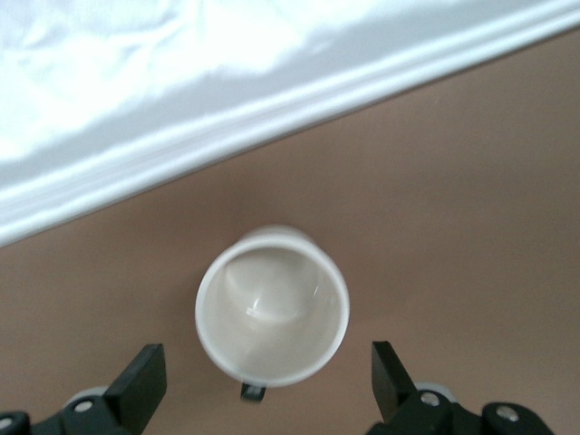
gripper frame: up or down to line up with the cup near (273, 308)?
down
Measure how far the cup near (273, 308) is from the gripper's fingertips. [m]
roughly 0.133 m
